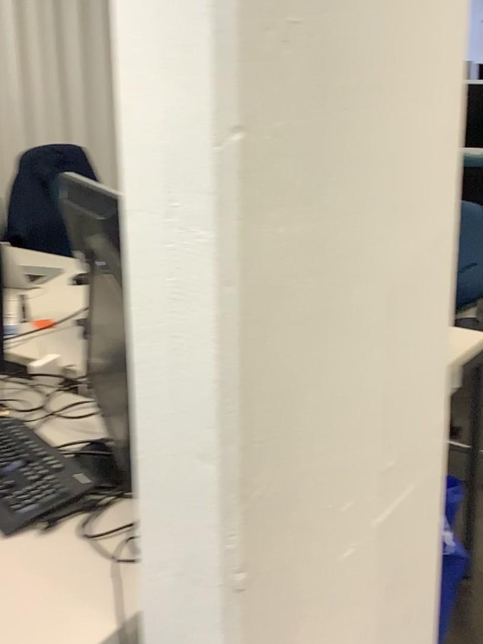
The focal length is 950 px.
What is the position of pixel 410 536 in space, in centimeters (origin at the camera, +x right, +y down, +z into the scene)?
(31, 39, 174)

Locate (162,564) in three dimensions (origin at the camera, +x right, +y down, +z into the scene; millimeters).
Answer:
(-104, 319, 1266)

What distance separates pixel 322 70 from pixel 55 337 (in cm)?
153

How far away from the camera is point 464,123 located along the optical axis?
190 inches

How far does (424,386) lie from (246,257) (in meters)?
0.67

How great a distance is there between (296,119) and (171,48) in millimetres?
197

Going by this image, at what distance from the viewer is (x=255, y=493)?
1224 mm

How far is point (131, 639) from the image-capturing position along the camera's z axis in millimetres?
1412

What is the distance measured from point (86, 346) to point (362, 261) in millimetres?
763

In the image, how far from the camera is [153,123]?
106 cm

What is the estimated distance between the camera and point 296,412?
1.27 meters

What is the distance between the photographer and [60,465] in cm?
175

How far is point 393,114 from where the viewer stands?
137 cm

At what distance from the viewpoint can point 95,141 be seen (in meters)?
4.93

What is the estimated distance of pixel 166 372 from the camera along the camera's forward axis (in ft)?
3.77

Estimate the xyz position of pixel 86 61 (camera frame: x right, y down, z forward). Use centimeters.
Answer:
(-78, -132, 474)
